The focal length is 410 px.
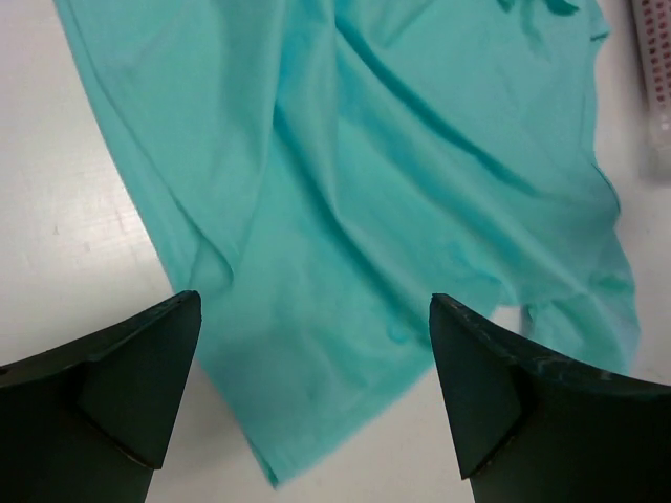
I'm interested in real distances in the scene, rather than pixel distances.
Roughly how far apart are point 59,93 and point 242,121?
0.357ft

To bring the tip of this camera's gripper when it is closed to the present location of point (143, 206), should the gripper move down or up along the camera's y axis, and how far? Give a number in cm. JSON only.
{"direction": "up", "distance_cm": 4.8}

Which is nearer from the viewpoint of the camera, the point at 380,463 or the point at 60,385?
the point at 60,385

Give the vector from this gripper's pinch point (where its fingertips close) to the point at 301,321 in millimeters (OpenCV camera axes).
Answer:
(-14, 31, 153)

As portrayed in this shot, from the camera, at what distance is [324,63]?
0.29 m

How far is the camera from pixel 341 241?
0.31 meters

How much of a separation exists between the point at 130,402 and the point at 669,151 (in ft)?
2.06

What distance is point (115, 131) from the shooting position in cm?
25.6

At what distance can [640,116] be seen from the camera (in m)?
0.47

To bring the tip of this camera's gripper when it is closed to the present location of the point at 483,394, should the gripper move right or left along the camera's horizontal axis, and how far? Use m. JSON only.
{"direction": "right", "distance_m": 0.042}

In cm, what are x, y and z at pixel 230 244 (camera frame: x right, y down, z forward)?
(-6.7, -0.7, 28.2)

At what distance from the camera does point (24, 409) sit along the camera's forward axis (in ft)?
0.21

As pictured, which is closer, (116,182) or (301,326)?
(116,182)

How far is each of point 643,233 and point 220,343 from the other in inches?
19.16

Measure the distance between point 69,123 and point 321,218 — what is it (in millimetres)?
171

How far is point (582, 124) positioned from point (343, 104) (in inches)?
10.89

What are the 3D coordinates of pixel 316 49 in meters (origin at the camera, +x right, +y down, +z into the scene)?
(-0.008, -0.142, 0.283)

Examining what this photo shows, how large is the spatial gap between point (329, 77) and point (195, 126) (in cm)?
10.0

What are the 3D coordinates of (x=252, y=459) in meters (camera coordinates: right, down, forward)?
(-0.053, 0.144, 0.289)

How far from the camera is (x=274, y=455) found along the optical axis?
0.968 feet

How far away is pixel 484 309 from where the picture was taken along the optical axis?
37.1 centimetres

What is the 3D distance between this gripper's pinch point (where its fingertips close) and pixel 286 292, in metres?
0.15

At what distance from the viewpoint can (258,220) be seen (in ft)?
0.95

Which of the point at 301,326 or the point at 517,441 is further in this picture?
the point at 301,326

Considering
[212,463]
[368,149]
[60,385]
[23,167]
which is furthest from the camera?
[368,149]

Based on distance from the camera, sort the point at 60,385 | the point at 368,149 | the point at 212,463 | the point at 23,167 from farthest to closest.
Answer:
1. the point at 368,149
2. the point at 212,463
3. the point at 23,167
4. the point at 60,385

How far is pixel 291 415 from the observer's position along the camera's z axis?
0.30 meters
